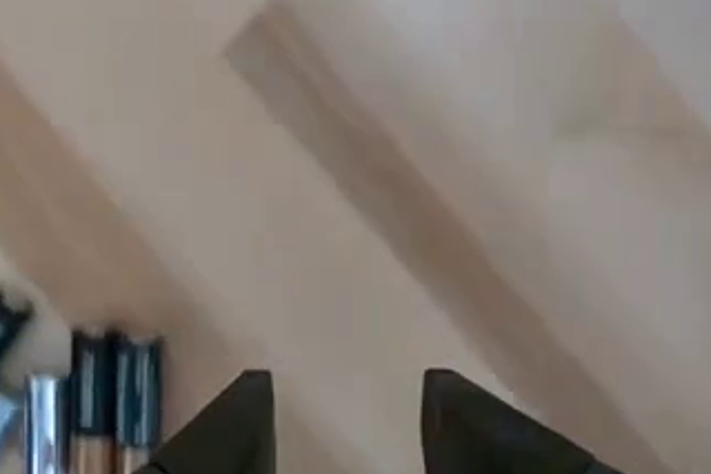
Input: After rotating the image a quarter turn to the left, would the black-and-copper battery located at [5, 310] sit below or above the copper-topped black battery located at [138, 352]?
Output: below
Input: A hand reaching in from which edge of the photo is more likely to knock the black-and-copper battery located at [5, 310], left or right?
Output: left
Input: Suppose the copper-topped black battery located at [138, 352] is slid to the left in the camera's view while the gripper stays still. Relative to the gripper, is the copper-topped black battery located at [138, 352] moving toward it or away from it?
Output: away from it
